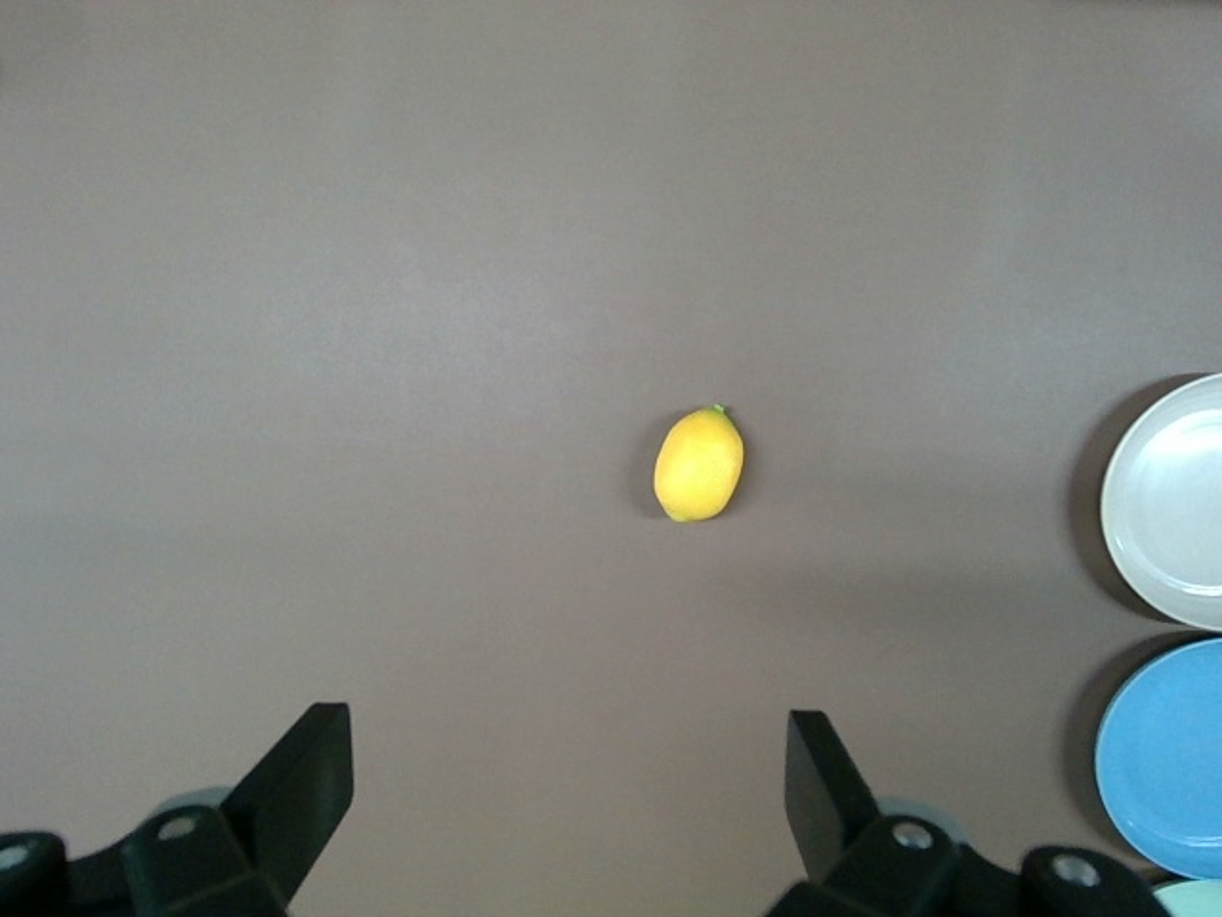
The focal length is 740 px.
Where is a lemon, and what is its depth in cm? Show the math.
Location: (697, 469)
Edge pixels: (699, 409), (699, 518)
Size in pixels = 518 - 409 = 109 px
Actual size ~ 8.2 cm
Distance = focal length * actual size / size in pixels = 740 * 8.2 / 109 = 55.7 cm
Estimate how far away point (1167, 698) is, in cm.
57.6
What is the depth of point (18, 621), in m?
0.648
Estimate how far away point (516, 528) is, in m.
0.610
